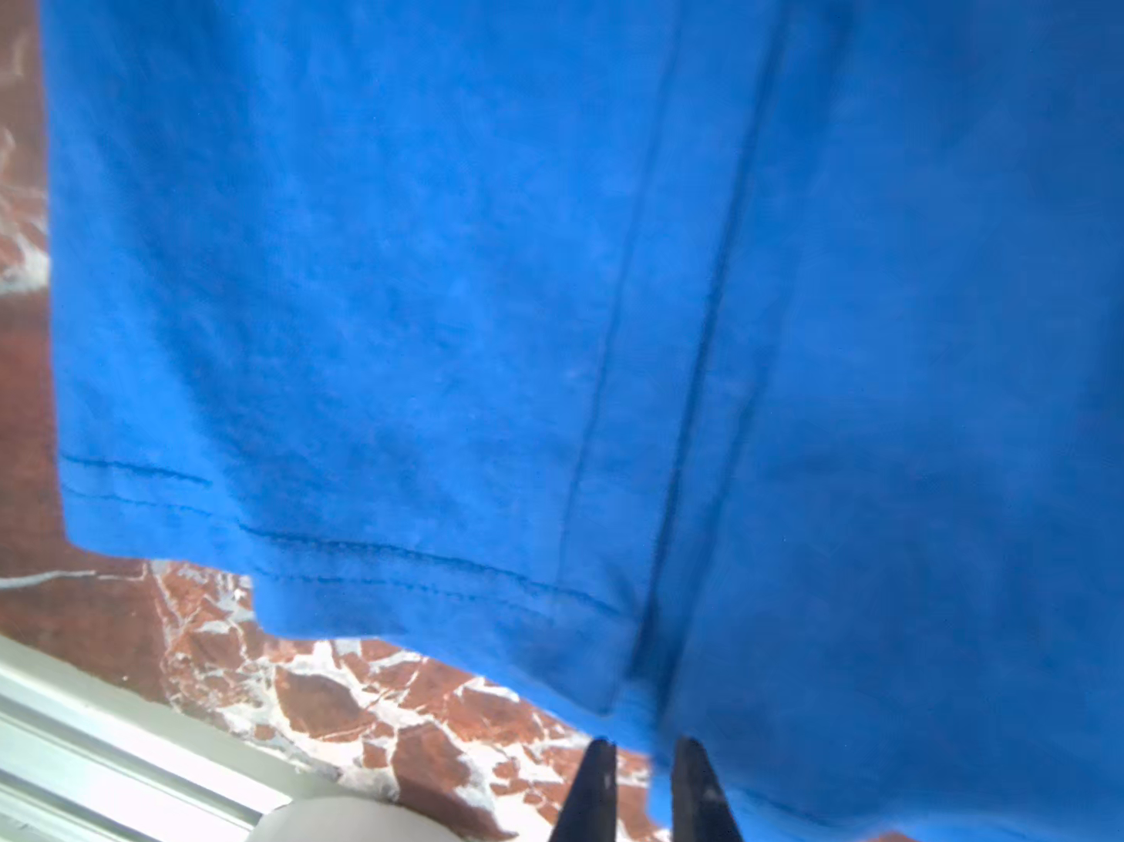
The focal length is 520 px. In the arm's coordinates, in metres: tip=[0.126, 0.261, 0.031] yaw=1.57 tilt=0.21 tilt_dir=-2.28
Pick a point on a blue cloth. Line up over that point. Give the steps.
Blue cloth: at (798, 374)
Going straight down, the gripper lands at: (643, 709)
Gap right in the picture ≈ 0.025 m
Gap up in the picture ≈ 0.063 m
Picture right, in the arm's axes = (cos(yaw), sin(yaw)) = (cos(1.57), sin(1.57)) = (0.001, 1.000)
Picture up, in the arm's axes = (-sin(yaw), cos(yaw)) = (-1.000, 0.001)
Move = gap right * picture right + gap up * picture up = 0.025 * (0.001, 1.000) + 0.063 * (-1.000, 0.001) = (-0.063, 0.025) m
Target = tip + move = (0.126, 0.261) + (-0.063, 0.025) = (0.063, 0.286) m
Distance to move = sqrt((-0.063)^2 + 0.025^2) = 0.068 m
Lined up before moving (within 0.02 m)? 0.068 >= 0.02, so no
